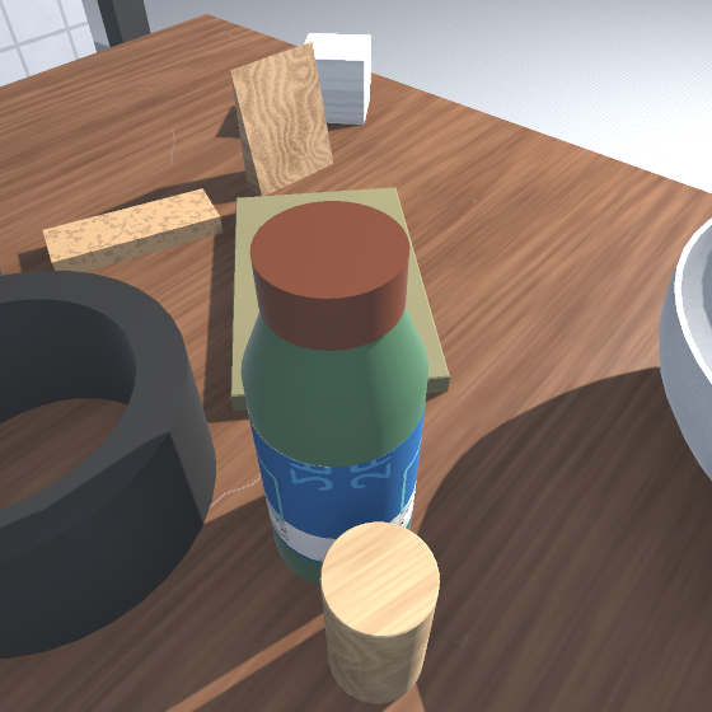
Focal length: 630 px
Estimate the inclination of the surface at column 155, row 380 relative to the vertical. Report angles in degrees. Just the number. 90
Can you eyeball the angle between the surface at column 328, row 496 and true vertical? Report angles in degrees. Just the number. 0
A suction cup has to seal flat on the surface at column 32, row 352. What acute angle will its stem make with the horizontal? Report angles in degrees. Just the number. 0
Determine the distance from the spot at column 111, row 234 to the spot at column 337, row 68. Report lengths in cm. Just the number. 15.8
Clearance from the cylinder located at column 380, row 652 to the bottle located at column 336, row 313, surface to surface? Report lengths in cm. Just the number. 0.5
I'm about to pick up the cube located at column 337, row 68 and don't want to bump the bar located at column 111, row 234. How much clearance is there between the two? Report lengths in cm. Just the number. 9.6
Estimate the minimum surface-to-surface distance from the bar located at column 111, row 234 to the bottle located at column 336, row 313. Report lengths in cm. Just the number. 14.0
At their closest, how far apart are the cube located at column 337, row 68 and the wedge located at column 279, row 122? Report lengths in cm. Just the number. 3.7
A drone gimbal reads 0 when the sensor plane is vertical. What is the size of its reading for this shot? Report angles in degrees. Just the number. 47
